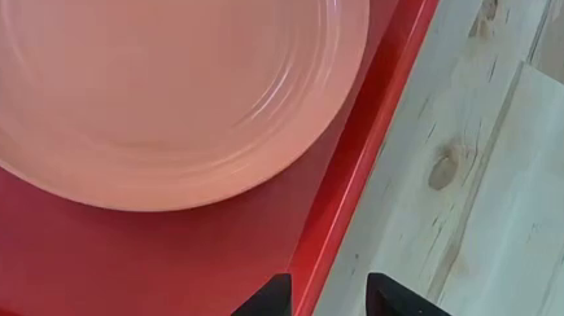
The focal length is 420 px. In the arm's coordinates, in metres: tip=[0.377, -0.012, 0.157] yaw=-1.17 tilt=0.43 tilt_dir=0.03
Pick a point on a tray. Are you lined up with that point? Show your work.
Tray: at (69, 289)
Spot straight below the gripper: (271, 263)
Error right in the picture ≈ -0.122 m
Error up in the picture ≈ -0.014 m
Picture right, in the arm's axes = (cos(yaw), sin(yaw)) = (cos(-1.17), sin(-1.17)) = (0.390, -0.921)
Picture up, in the arm's axes = (-sin(yaw), cos(yaw)) = (0.921, 0.390)
Move = error right × picture right + error up × picture up = -0.122 × (0.390, -0.921) + (-0.014) × (0.921, 0.390) = (-0.060, 0.107) m
New position = tip + move = (0.377, -0.012) + (-0.060, 0.107) = (0.317, 0.095) m
Length of the move = √((-0.060)² + 0.107²) = 0.123 m
Lined up (within 0.02 m)? 0.123 ≥ 0.02, so no
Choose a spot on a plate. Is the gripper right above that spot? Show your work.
Plate: at (144, 93)
Spot straight below the gripper: (271, 263)
Error right in the picture ≈ -0.080 m
Error up in the picture ≈ 0.106 m
Picture right, in the arm's axes = (cos(yaw), sin(yaw)) = (cos(-1.17), sin(-1.17)) = (0.390, -0.921)
Picture up, in the arm's axes = (-sin(yaw), cos(yaw)) = (0.921, 0.390)
Move = error right × picture right + error up × picture up = -0.080 × (0.390, -0.921) + 0.106 × (0.921, 0.390) = (0.066, 0.115) m
New position = tip + move = (0.377, -0.012) + (0.066, 0.115) = (0.443, 0.103) m
Length of the move = √(0.066² + 0.115²) = 0.133 m
Lined up (within 0.02 m)? 0.133 ≥ 0.02, so no
